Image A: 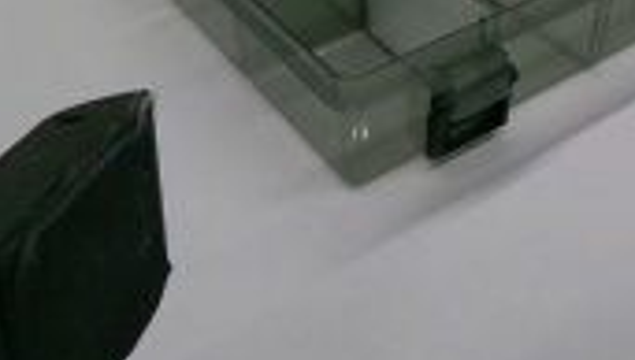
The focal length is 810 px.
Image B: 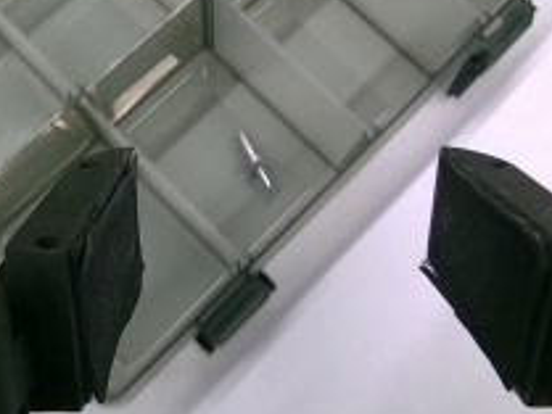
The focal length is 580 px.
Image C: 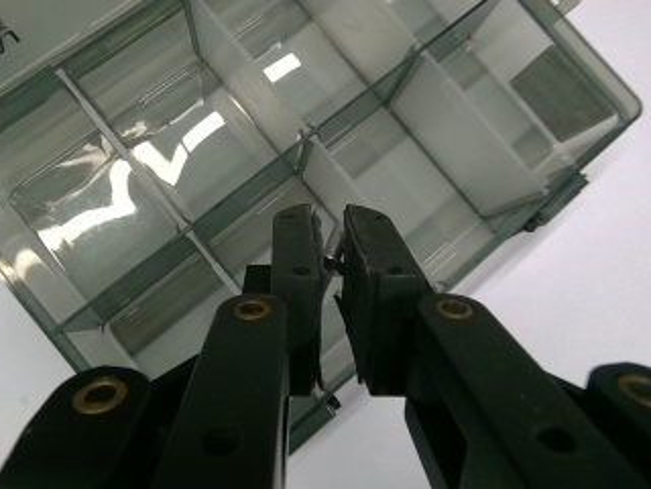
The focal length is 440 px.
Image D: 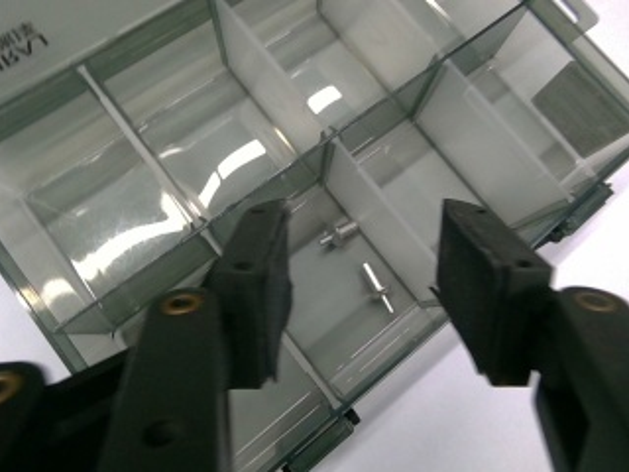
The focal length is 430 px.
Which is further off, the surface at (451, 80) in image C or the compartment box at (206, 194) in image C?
the compartment box at (206, 194) in image C

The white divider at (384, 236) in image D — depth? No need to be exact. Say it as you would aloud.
fifteen centimetres

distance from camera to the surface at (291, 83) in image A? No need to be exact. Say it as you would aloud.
twenty-three centimetres

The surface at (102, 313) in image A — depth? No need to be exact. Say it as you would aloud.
nine centimetres

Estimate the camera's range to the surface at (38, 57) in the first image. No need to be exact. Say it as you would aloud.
twenty-nine centimetres

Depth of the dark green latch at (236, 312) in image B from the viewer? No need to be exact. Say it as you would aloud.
fifteen centimetres

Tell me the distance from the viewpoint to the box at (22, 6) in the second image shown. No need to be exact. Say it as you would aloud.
nineteen centimetres

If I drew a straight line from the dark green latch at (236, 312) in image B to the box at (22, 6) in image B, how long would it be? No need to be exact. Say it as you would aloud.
thirteen centimetres

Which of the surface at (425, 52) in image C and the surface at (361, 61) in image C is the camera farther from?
the surface at (361, 61) in image C

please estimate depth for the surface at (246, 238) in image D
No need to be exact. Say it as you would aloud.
nine centimetres

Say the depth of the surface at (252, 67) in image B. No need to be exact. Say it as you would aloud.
eighteen centimetres

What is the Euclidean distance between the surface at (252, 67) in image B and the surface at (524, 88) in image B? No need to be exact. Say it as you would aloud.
ten centimetres

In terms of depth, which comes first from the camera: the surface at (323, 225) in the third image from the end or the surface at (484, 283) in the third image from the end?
the surface at (484, 283) in the third image from the end

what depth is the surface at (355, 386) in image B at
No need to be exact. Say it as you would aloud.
eighteen centimetres

